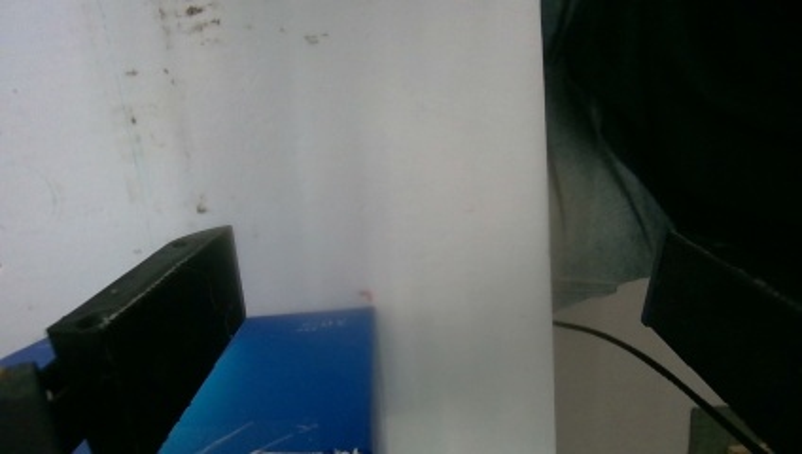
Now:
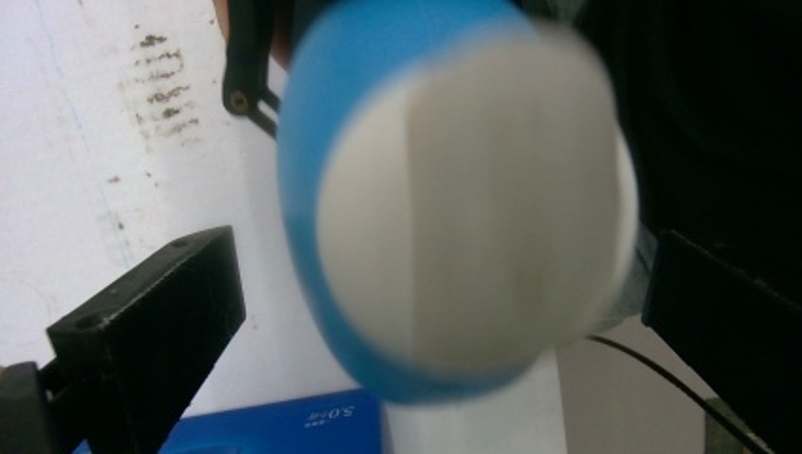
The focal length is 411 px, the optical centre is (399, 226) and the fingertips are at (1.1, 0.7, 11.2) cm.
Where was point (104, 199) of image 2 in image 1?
[120, 92]
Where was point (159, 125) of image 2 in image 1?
[181, 22]
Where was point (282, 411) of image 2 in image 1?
[275, 321]
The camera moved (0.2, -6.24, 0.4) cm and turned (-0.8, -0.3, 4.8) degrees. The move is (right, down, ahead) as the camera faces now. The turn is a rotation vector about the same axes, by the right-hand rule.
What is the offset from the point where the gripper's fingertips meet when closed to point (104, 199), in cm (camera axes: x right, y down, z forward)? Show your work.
In image 1: (120, 92)
Lens distortion: small
Without the rotation = (120, 92) rotated by (0.8, 0.3, -4.8) degrees = (111, 110)
Parallax in y = 110 - 199 = -89 px
Pixels from centre = 110 - 226 = -116 px
Depth = (focal length * move down - pixels from centre * move ahead) / parallax = (411 * (-6.24) - (-116) * 0.4) / (-89) = (-2564.64 - (-46.4)) / (-89) = -2518.24 / (-89) = 28.3 cm
Right of the camera: about -20.5 cm
Down from the camera: about -1.9 cm
From the fingertips = (right, down, depth) - fingertips = (-20.5, -1.9, 28.3) - (1.1, 0.7, 11.2) = (-21.6, -2.6, 17.1) cm
Would the fingertips close on that exact spot? no
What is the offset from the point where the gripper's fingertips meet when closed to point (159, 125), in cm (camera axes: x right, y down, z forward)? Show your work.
In image 1: (181, 22)
Lens distortion: small
Without the rotation = (181, 22) rotated by (0.8, 0.3, -4.8) degrees = (166, 34)
Parallax in y = 34 - 125 = -91 px
Pixels from centre = 34 - 226 = -192 px
Depth = (focal length * move down - pixels from centre * move ahead) / parallax = (411 * (-6.24) - (-192) * 0.4) / (-91) = (-2564.64 - (-76.8)) / (-91) = -2487.84 / (-91) = 27.3 cm
Right of the camera: about -16.1 cm
Down from the camera: about -6.7 cm
From the fingertips = (right, down, depth) - fingertips = (-16.1, -6.7, 27.3) - (1.1, 0.7, 11.2) = (-17.2, -7.4, 16.1) cm
Would the fingertips close on that exact spot? no
